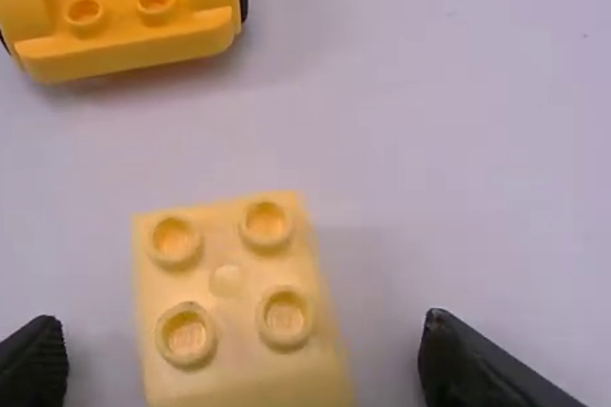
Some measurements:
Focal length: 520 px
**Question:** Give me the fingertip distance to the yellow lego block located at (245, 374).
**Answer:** 16 mm.

